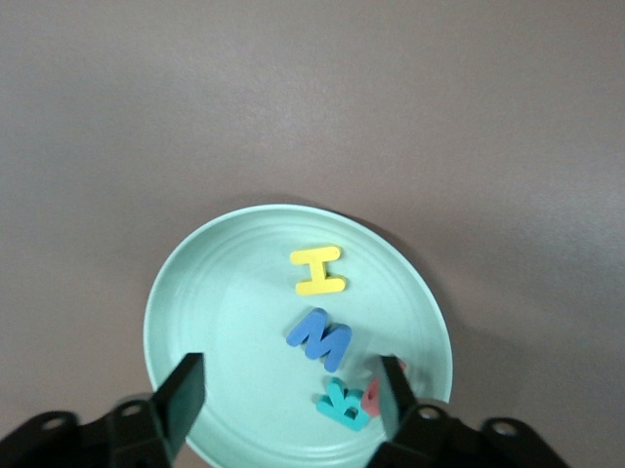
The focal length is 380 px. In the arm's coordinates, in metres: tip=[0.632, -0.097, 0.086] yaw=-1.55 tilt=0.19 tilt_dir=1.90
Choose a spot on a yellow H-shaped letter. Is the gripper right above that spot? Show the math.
Yellow H-shaped letter: at (319, 283)
Spot straight below the gripper: (323, 315)
Gap right in the picture ≈ -0.003 m
Gap up in the picture ≈ 0.021 m
Picture right, in the arm's axes = (cos(yaw), sin(yaw)) = (cos(-1.55), sin(-1.55)) = (0.021, -1.000)
Picture up, in the arm's axes = (-sin(yaw), cos(yaw)) = (1.000, 0.021)
Move = gap right · picture right + gap up · picture up = -0.003 · (0.021, -1.000) + 0.021 · (1.000, 0.021) = (0.021, 0.003) m
Goal = tip + move = (0.632, -0.097) + (0.021, 0.003) = (0.653, -0.094) m
Distance to move = √(0.021² + 0.003²) = 0.021 m
Lined up (within 0.02 m)? 0.021 ≥ 0.02, so no
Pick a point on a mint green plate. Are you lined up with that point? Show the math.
Mint green plate: at (225, 301)
Spot straight below the gripper: (323, 315)
Gap right in the picture ≈ -0.071 m
Gap up in the picture ≈ 0.003 m
Picture right, in the arm's axes = (cos(yaw), sin(yaw)) = (cos(-1.55), sin(-1.55)) = (0.021, -1.000)
Picture up, in the arm's axes = (-sin(yaw), cos(yaw)) = (1.000, 0.021)
Move = gap right · picture right + gap up · picture up = -0.071 · (0.021, -1.000) + 0.003 · (1.000, 0.021) = (0.002, 0.071) m
Goal = tip + move = (0.632, -0.097) + (0.002, 0.071) = (0.634, -0.026) m
Distance to move = √(0.002² + 0.071²) = 0.071 m
Lined up (within 0.02 m)? 0.071 ≥ 0.02, so no
